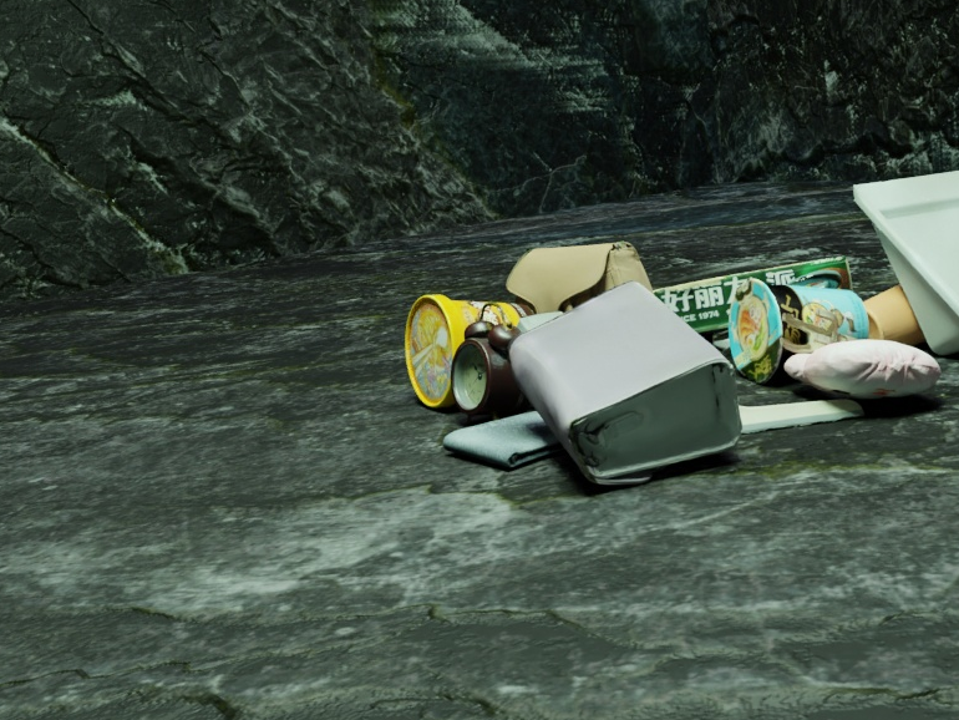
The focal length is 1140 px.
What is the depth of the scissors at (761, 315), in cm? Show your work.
Edges: (722, 285), (838, 285)
True size parallel to the image plane ≈ 13.2 cm
Size in the image = 838 - 722 = 116 px
Distance = focal length * true size / size in the image = 1140 * 13.2 / 116 = 129.7 cm
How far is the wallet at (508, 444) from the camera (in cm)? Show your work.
Edges: (445, 448), (545, 423)
True size parallel to the image plane ≈ 9.4 cm
Size in the image = sqrt((545 - 445)^2 + (448 - 423)^2) = 103 px
Distance = focal length * true size / size in the image = 1140 * 9.4 / 103 = 104.0 cm
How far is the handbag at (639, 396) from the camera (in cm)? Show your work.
Edges: (550, 429), (715, 346)
True size parallel to the image plane ≈ 15.7 cm
Size in the image = sqrt((715 - 550)^2 + (429 - 346)^2) = 185 px
Distance = focal length * true size / size in the image = 1140 * 15.7 / 185 = 96.7 cm
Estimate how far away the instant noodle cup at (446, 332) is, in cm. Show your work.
Edges: (408, 312), (530, 312)
True size parallel to the image plane ≈ 13.0 cm
Size in the image = 530 - 408 = 122 px
Distance = focal length * true size / size in the image = 1140 * 13.0 / 122 = 121.5 cm
